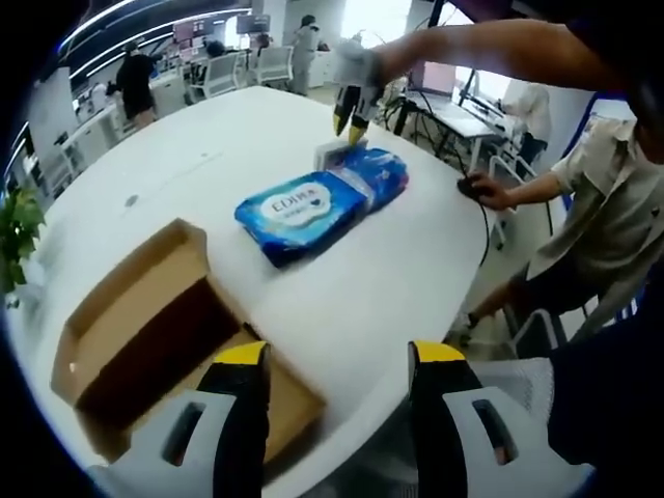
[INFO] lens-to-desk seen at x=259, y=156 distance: 433 millimetres
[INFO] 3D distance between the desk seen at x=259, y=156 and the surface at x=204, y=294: 357 millimetres
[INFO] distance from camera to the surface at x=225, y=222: 318 millimetres
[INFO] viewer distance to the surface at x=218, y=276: 265 millimetres
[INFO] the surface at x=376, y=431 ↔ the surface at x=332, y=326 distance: 143 millimetres
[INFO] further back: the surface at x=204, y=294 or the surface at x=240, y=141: the surface at x=240, y=141
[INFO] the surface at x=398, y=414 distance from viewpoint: 196 millimetres
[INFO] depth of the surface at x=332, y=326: 252 millimetres
